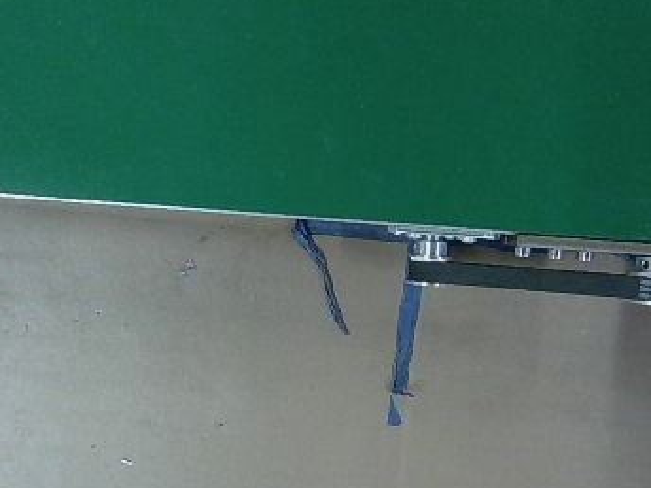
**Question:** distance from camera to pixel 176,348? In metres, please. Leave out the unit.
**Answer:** 0.457

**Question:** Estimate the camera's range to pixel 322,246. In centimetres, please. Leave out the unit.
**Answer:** 45.9

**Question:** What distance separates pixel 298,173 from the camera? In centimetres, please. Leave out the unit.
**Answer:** 38.6

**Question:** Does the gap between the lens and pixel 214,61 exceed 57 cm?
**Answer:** No.

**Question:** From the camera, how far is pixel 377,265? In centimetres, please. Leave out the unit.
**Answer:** 45.9

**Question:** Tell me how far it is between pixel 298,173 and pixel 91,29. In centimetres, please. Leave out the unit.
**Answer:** 10.7

